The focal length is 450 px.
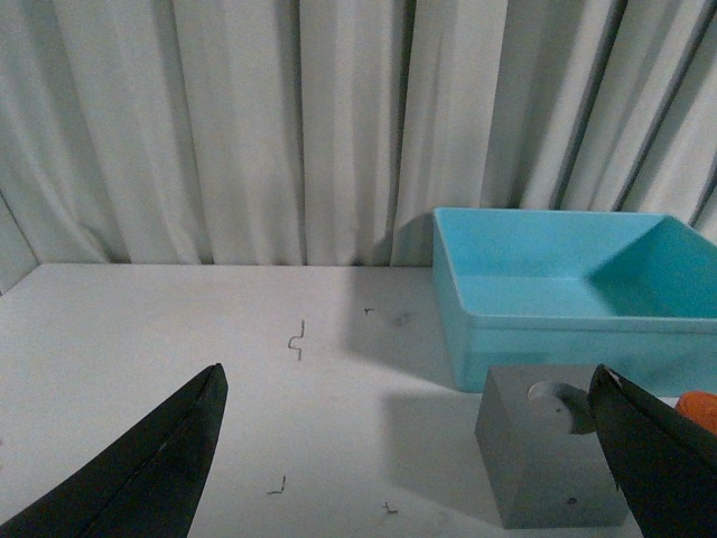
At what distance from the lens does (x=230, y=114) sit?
0.517 metres

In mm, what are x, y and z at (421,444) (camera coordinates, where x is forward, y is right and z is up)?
(395, 56, -149)

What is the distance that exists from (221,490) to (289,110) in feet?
1.336

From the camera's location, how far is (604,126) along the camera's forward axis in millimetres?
538

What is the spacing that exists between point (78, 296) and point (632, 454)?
0.640 meters

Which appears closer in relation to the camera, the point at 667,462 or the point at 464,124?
the point at 667,462

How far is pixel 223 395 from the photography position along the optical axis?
0.102m

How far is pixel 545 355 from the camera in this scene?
0.409 metres

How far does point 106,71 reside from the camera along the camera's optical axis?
1.588 feet

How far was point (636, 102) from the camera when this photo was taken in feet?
1.703

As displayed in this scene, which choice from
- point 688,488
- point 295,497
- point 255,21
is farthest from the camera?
point 255,21

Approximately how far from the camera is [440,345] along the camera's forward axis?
506 mm

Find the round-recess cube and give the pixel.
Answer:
[555,461]

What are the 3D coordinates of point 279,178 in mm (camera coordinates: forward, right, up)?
(573, -101, 124)

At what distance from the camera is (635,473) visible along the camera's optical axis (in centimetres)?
8.6

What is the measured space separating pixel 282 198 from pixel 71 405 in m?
0.330

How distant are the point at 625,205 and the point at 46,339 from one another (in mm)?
750

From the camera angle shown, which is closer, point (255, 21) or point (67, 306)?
point (255, 21)
